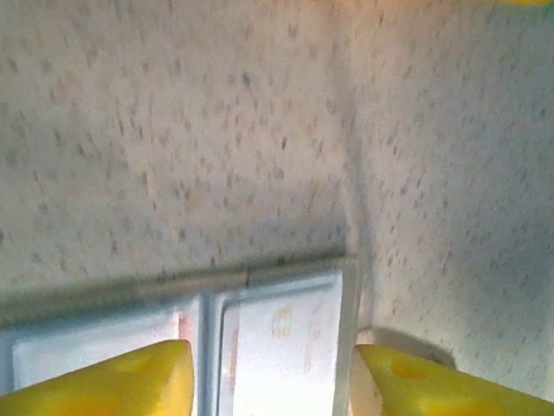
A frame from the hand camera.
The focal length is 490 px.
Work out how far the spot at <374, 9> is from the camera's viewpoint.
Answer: Maybe 0.200m.
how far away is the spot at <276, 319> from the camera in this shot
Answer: Approximately 0.197m.
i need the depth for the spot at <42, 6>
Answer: Maybe 0.138m.
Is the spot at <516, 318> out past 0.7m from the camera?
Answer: no
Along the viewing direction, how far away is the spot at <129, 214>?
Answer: Maybe 0.166m.
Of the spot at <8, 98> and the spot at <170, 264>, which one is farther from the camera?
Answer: The spot at <170, 264> is further away.
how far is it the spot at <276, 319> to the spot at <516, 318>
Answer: Approximately 0.188m.
